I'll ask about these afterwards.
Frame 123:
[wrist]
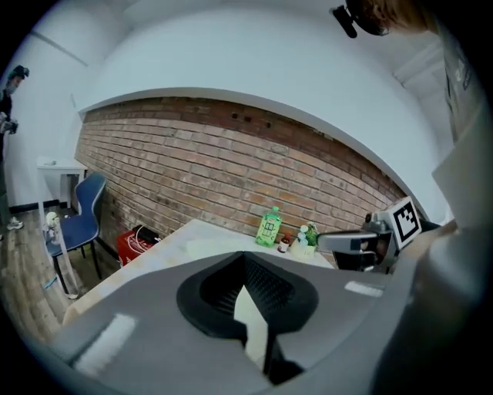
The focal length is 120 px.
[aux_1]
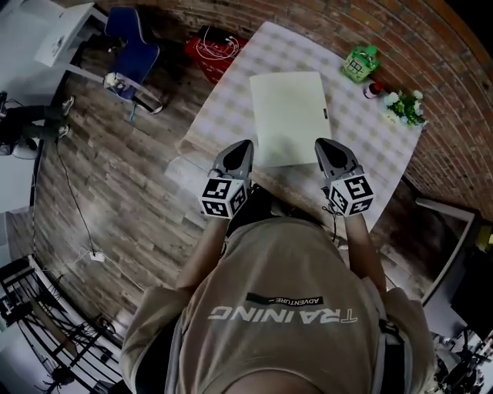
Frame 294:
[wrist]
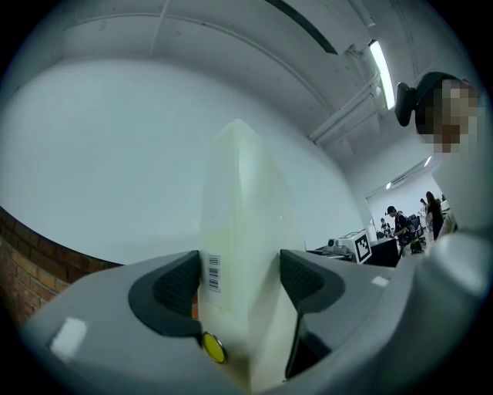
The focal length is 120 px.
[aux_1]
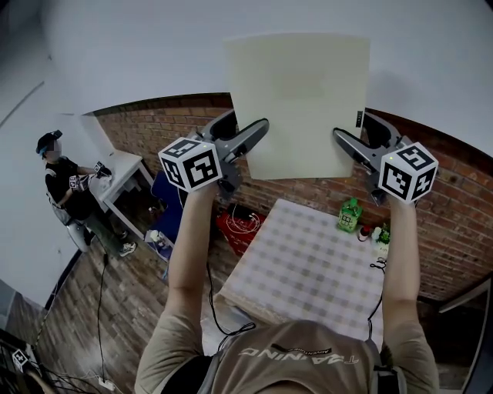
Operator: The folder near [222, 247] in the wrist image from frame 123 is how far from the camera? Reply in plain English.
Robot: Roughly 360 millimeters.
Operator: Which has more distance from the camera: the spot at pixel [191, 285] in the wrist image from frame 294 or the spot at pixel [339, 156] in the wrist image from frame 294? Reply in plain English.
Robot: My answer is the spot at pixel [339, 156] in the wrist image from frame 294.
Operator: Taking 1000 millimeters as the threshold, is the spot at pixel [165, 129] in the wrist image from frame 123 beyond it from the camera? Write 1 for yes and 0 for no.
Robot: 0
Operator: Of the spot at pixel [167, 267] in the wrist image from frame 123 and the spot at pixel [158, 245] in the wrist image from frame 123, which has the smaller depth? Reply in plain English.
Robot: Closer: the spot at pixel [167, 267] in the wrist image from frame 123
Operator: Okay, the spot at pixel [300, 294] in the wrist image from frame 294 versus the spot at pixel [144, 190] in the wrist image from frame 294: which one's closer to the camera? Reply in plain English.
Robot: It's the spot at pixel [300, 294] in the wrist image from frame 294.
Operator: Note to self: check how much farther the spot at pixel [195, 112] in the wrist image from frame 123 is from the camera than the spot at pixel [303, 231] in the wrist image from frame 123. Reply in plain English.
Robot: Close to 82 millimeters.
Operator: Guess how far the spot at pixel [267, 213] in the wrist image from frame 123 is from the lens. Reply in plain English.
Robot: Somewhere near 575 millimeters.
